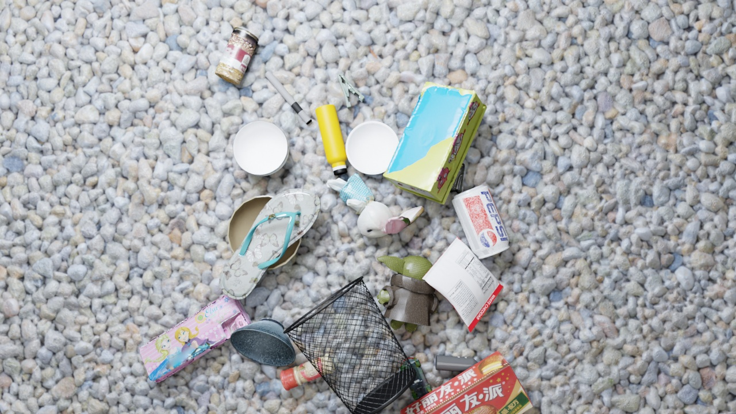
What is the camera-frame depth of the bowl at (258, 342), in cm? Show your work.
Edges: (230, 341), (291, 341)
Physical size across the line of sight: about 12.3 cm
Size in pixels = 291 - 230 = 61 px
Focal length: about 530 px
Distance from the camera = focal length * physical size / size in pixels = 530 * 12.3 / 61 = 106.9 cm
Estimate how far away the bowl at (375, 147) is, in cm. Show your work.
Edges: (372, 120), (372, 175)
Physical size across the line of sight: about 11.4 cm
Size in pixels = 175 - 120 = 55 px
Distance from the camera = focal length * physical size / size in pixels = 530 * 11.4 / 55 = 109.9 cm
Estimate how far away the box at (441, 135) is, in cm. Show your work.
Edges: (461, 88), (413, 193)
Physical size across the line of sight: about 23.1 cm
Size in pixels = sqrt((461 - 413)^2 + (193 - 88)^2) = 115 px
Distance from the camera = focal length * physical size / size in pixels = 530 * 23.1 / 115 = 106.5 cm
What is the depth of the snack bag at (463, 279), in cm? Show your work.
Edges: (439, 256), (487, 309)
Physical size across the line of sight: about 14.3 cm
Size in pixels = sqrt((487 - 439)^2 + (309 - 256)^2) = 72 px
Distance from the camera = focal length * physical size / size in pixels = 530 * 14.3 / 72 = 105.3 cm
